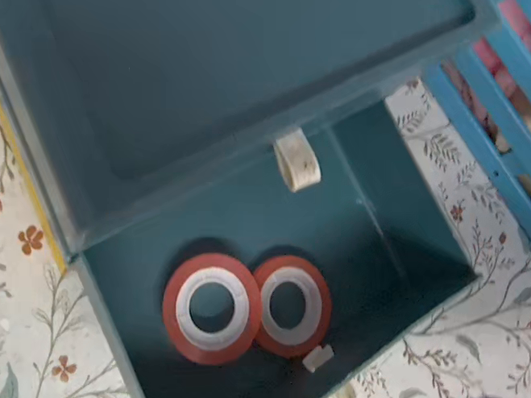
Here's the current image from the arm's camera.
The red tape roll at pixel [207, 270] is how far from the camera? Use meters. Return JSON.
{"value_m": 0.337}
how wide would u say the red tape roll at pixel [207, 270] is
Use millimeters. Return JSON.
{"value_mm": 59}
